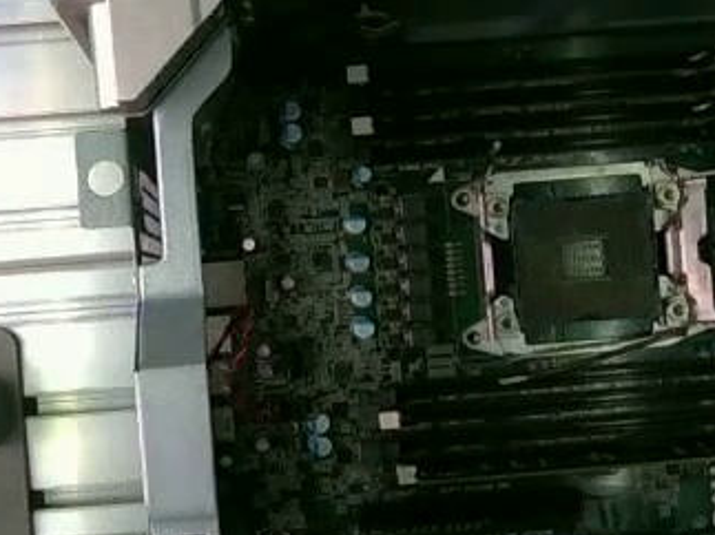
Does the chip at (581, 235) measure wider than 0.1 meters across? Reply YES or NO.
NO

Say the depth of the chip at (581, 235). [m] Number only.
0.35

